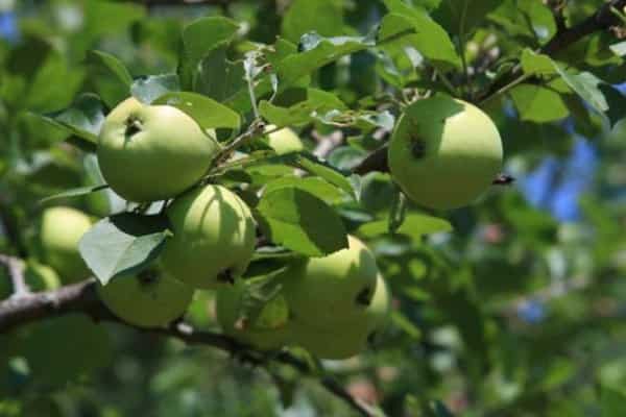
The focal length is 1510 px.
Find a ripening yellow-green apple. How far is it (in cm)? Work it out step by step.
Position in the image: (152, 151)
Opposite edges: (98, 147), (215, 154)
Size in the image = √((215 − 98)² + (154 − 147)²) = 117 px
Real size ≈ 6.3 cm
Distance from the camera = focal length × real size / size in the image = 1510 × 6.3 / 117 = 81.3 cm
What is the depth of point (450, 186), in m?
0.834
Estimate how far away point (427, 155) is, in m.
0.832
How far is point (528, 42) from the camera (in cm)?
97.8
